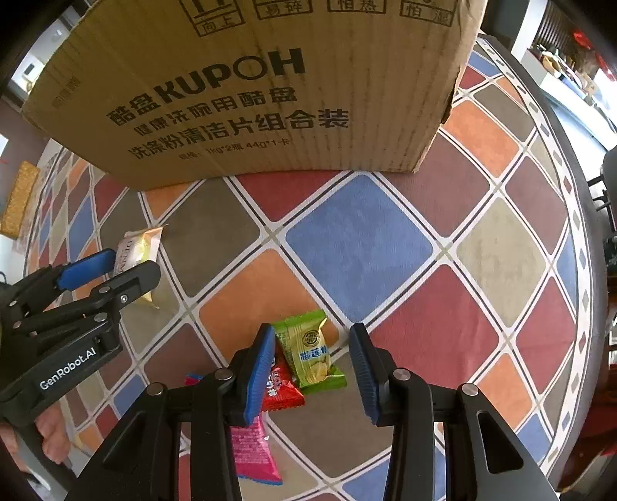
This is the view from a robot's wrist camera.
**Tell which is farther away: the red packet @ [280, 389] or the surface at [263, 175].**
the surface at [263, 175]

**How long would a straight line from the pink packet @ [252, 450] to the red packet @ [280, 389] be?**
roughly 5 centimetres

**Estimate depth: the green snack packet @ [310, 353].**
roughly 11 centimetres

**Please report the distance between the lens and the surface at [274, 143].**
roughly 11 centimetres

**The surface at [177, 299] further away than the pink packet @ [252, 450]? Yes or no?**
yes

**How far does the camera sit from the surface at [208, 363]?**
roughly 13 centimetres

